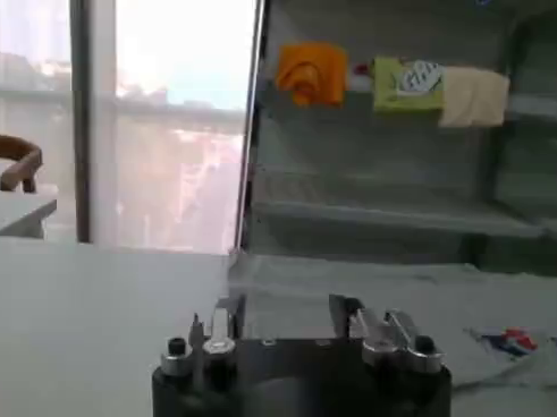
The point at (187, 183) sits 163 centimeters from the camera.
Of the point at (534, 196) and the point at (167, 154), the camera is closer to the point at (534, 196).
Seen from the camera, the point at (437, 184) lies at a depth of 150 centimeters.
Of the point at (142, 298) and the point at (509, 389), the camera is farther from the point at (142, 298).
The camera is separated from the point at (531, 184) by 126 centimeters.
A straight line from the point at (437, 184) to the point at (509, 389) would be 127 centimeters long.
